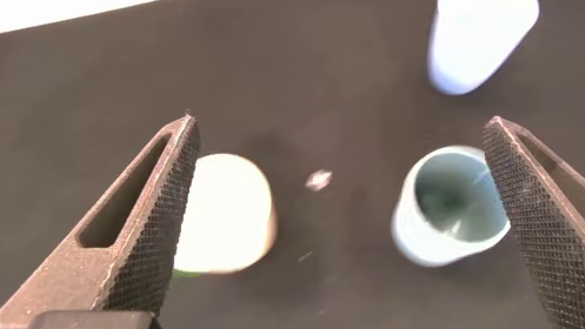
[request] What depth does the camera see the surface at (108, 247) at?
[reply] Roughly 8.6 cm from the viewpoint.
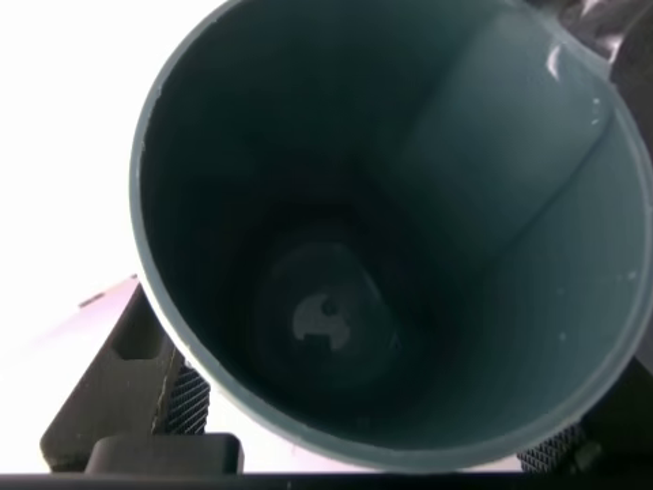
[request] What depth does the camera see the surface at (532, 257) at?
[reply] Roughly 9.0 cm from the viewpoint.
